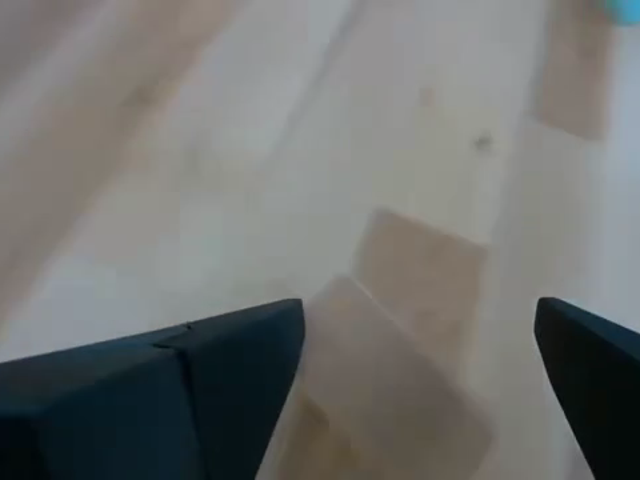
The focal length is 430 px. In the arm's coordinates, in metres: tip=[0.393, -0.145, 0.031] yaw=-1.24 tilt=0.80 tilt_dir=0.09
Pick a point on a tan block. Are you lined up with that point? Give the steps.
Tan block: pixel (392, 380)
Going straight down, the gripper lands at: (378, 347)
Offset right in the image ≈ 0.005 m
Offset up in the image ≈ -0.010 m
Image right, in the arm's axes = (cos(yaw), sin(yaw)) = (cos(-1.24), sin(-1.24)) = (0.325, -0.946)
Image up, in the arm's axes = (-sin(yaw), cos(yaw)) = (0.946, 0.325)
Move = offset right · image right + offset up · image up = 0.005 · (0.325, -0.946) + (-0.010) · (0.946, 0.325) = (-0.008, -0.008) m
Goal = tip + move = (0.393, -0.145) + (-0.008, -0.008) = (0.385, -0.153) m
Length of the move = √((-0.008)² + (-0.008)²) = 0.011 m
Lined up (within 0.02 m)? 0.011 < 0.02, so yes
